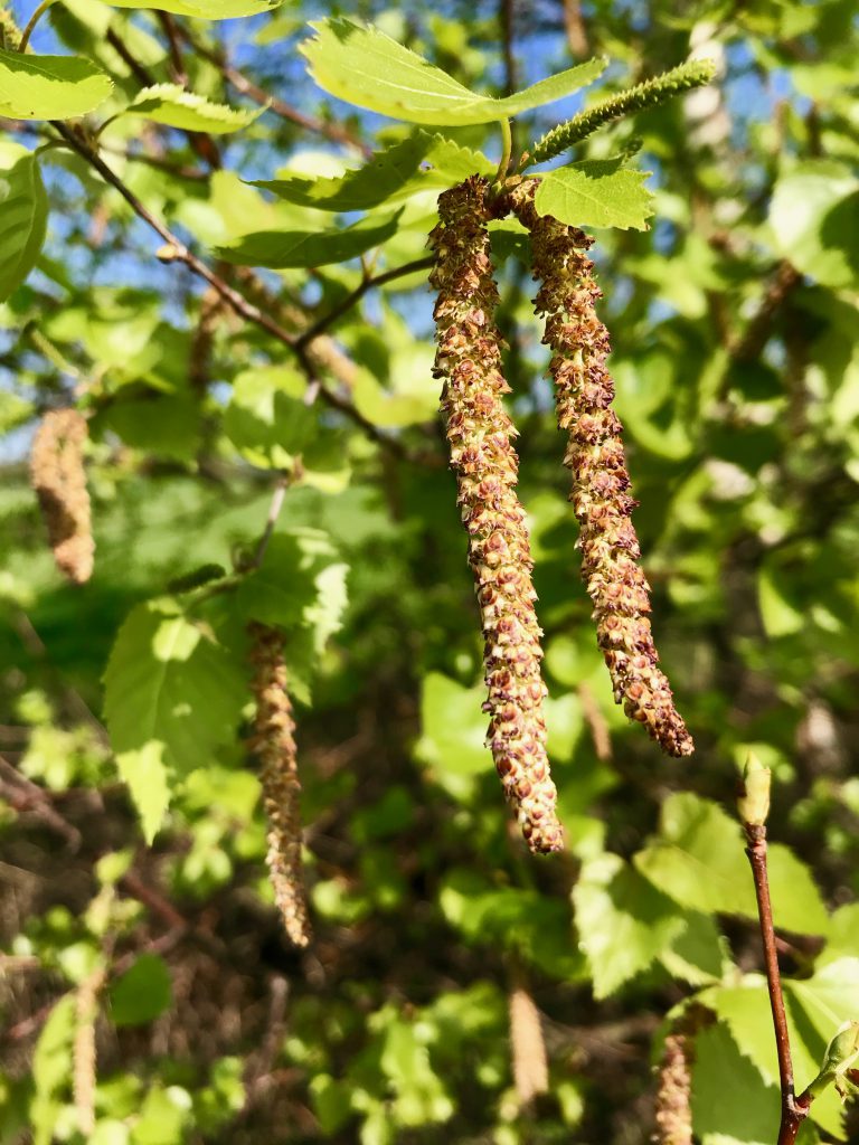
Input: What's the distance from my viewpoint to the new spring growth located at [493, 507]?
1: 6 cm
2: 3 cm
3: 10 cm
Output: 3
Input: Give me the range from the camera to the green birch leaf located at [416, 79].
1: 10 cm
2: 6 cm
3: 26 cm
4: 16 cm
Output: 1
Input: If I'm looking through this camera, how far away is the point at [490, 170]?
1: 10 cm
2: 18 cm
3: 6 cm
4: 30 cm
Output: 1
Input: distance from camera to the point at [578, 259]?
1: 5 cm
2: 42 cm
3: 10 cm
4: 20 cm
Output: 3
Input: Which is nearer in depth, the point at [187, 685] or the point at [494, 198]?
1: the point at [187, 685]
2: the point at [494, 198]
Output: 2
